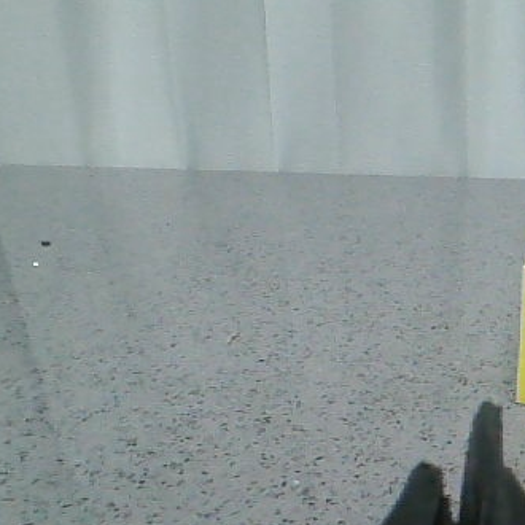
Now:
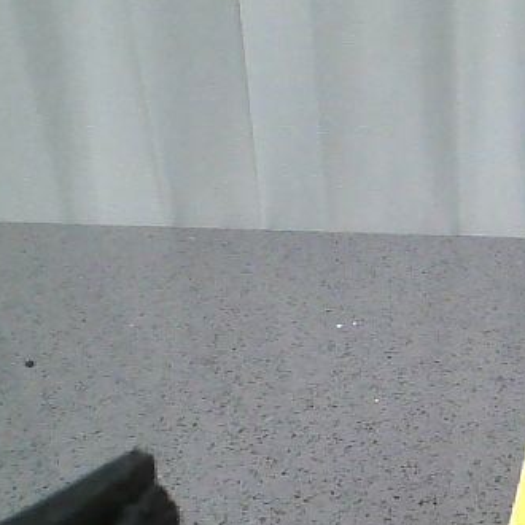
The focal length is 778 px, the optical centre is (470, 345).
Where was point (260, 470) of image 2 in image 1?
[272, 307]
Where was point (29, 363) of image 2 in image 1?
[45, 243]
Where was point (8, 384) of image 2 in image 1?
[24, 254]
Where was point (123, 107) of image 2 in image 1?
[146, 48]
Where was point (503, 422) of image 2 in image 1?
[513, 283]
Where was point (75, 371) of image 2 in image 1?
[91, 249]
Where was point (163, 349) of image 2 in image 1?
[177, 237]
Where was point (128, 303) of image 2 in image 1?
[143, 211]
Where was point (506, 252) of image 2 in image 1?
[514, 187]
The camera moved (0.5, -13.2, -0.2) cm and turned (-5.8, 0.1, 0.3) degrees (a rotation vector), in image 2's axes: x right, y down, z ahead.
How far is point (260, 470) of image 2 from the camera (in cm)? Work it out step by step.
In image 1: (272, 307)
Lens distortion: small
With the camera's turn undone = (272, 307) rotated by (5.8, -0.1, -0.3) degrees = (268, 228)
Shift in y = 228 - 470 = -242 px
Pixels from centre = 228 - 345 = -117 px
Depth = (focal length * move down - pixels from centre * move ahead) / shift = (778 * (-13.2) - (-117) * (-0.2)) / (-242) = (-10269.6 - 23.4) / (-242) = -10293 / (-242) = 42.5 cm
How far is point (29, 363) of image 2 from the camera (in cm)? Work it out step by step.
In image 1: (45, 243)
Lens distortion: small
With the camera's turn undone = (45, 243) rotated by (5.8, -0.1, -0.3) degrees = (35, 164)
Shift in y = 164 - 363 = -199 px
Pixels from centre = 164 - 345 = -181 px
Depth = (focal length * move down - pixels from centre * move ahead) / shift = (778 * (-13.2) - (-181) * (-0.2)) / (-199) = (-10269.6 - 36.2) / (-199) = -10305.8 / (-199) = 51.8 cm
